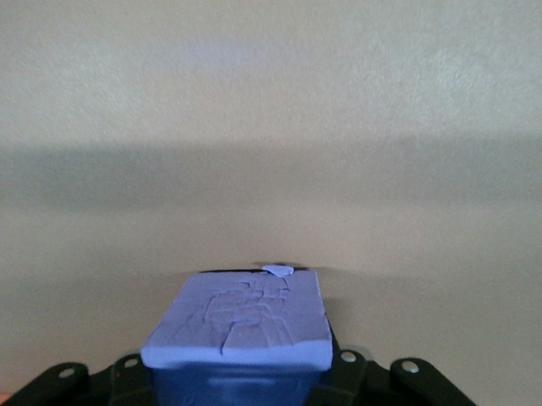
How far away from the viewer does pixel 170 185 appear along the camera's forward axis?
154 millimetres

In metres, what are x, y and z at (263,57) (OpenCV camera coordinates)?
(-0.004, -0.063, 0.140)

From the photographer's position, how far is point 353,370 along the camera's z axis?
105 millimetres

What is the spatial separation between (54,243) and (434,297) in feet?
0.632

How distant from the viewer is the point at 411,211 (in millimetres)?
155

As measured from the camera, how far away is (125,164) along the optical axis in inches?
6.01

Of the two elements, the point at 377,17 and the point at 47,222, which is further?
the point at 47,222

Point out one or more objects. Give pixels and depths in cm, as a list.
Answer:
- purple block [241, 325]: 11.0 cm

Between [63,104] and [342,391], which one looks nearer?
[342,391]

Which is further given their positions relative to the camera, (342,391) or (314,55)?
(314,55)

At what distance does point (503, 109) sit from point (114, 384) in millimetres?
183

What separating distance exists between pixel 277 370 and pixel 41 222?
0.137 m

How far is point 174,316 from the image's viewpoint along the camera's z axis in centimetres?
11.6

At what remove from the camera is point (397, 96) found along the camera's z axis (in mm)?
143

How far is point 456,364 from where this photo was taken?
0.174 metres

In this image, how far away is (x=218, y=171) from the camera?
0.152 meters

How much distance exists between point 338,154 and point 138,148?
9.2 centimetres

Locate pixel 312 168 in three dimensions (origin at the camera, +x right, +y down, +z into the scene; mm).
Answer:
(18, -16, 151)
